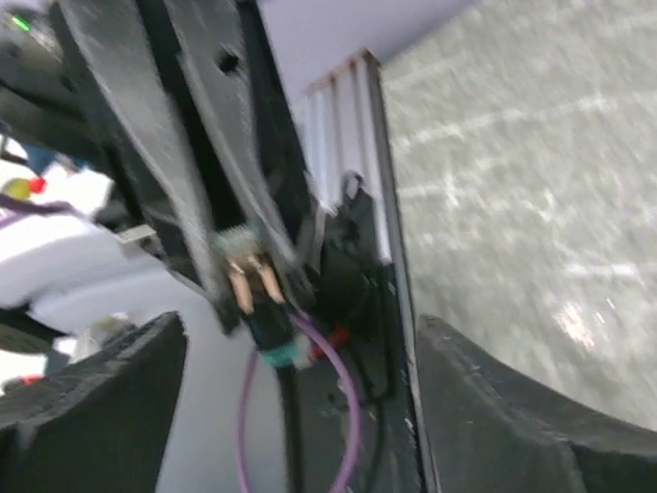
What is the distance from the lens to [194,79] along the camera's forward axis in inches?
6.62

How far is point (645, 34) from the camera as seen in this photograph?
0.405m

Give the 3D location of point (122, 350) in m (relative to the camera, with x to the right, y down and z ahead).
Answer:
(-0.042, 0.021, 0.110)

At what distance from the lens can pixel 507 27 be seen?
0.502 metres

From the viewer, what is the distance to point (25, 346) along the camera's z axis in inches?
18.58

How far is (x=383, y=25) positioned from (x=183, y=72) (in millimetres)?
484

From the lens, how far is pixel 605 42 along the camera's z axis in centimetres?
42.4

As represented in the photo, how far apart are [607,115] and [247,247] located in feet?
1.149

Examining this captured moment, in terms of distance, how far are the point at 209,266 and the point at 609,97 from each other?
36.9 centimetres

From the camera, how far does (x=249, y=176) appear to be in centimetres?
15.3

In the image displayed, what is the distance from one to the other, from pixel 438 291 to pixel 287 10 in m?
0.349

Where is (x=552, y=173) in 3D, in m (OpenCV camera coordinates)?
(0.164, -0.053, 0.409)

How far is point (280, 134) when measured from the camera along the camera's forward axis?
0.679 feet

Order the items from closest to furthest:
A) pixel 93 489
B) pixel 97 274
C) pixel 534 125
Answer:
pixel 93 489 < pixel 97 274 < pixel 534 125

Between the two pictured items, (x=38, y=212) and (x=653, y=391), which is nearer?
(x=653, y=391)

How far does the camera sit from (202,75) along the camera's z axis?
0.551ft

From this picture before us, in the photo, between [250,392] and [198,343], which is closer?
[250,392]

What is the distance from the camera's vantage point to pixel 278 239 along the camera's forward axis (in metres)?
0.145

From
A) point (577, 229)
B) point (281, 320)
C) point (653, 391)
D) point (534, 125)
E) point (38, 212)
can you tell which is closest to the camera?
point (281, 320)

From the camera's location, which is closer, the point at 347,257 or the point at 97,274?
the point at 97,274

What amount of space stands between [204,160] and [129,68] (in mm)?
39

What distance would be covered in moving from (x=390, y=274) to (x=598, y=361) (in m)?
0.181

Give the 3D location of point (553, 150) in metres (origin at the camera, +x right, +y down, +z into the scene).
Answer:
(0.168, -0.071, 0.416)
